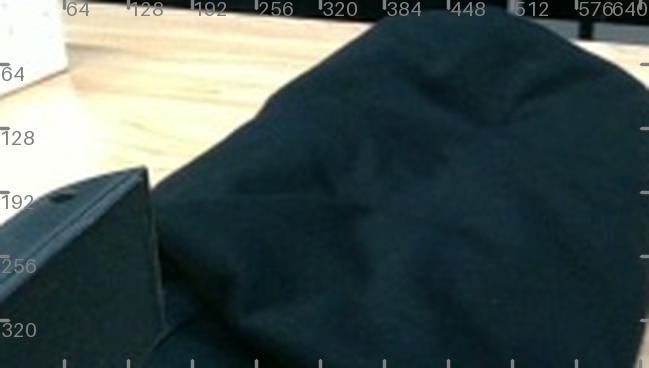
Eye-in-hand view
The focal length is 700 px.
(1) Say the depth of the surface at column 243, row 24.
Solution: Maybe 23.1 in.
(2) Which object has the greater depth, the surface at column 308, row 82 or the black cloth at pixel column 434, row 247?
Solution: the surface at column 308, row 82
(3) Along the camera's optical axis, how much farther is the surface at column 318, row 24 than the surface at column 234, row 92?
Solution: The gap is 5.7 in.
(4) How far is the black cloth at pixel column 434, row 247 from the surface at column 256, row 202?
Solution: Best guess: 2.1 in.
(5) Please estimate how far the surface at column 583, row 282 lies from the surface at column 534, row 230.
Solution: Roughly 0.9 in.
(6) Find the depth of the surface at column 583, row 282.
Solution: 7.2 in, roughly.
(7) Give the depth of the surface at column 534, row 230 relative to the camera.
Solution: Roughly 7.9 in from the viewpoint.
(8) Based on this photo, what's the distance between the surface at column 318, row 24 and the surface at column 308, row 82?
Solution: That's roughly 10.5 in.
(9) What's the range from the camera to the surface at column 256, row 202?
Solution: Looks like 8.1 in.
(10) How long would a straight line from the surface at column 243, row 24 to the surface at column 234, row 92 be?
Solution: That's roughly 6.7 in.
